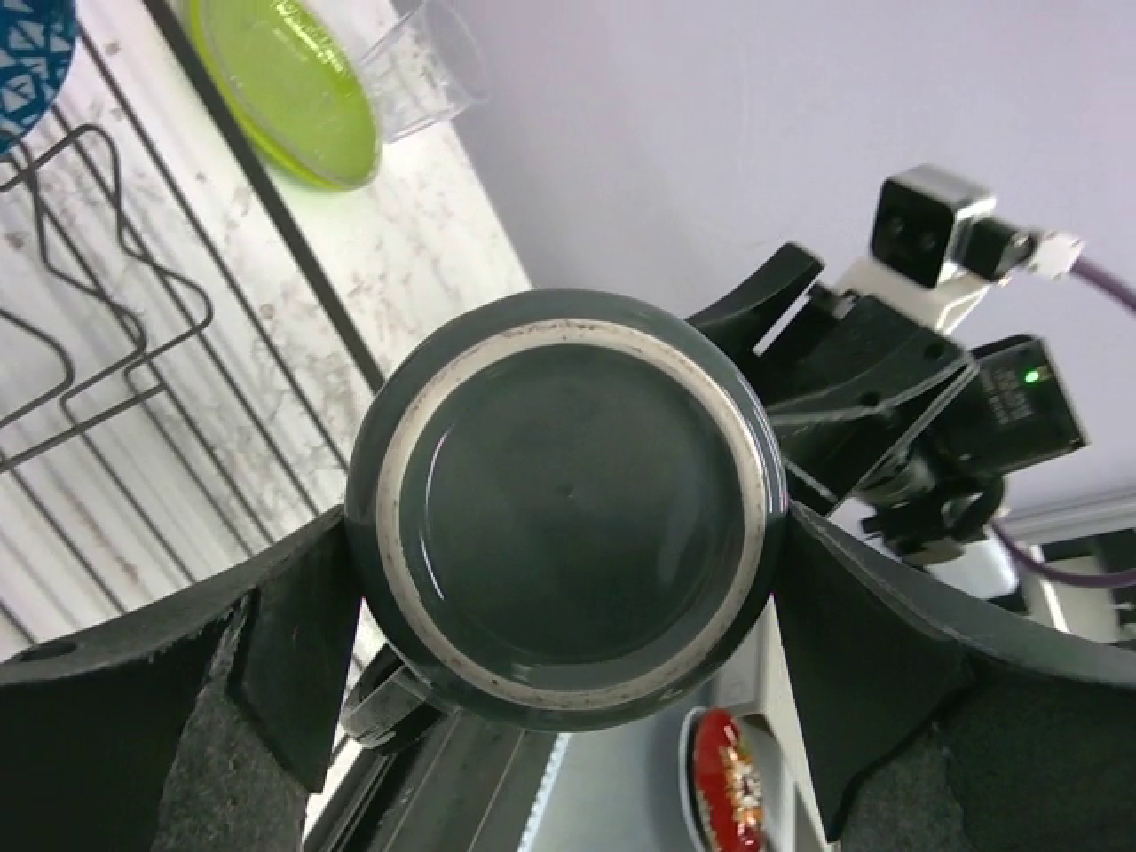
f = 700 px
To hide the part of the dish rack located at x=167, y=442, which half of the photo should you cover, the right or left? left
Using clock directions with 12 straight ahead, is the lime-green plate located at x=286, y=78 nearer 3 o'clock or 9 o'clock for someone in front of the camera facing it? 3 o'clock
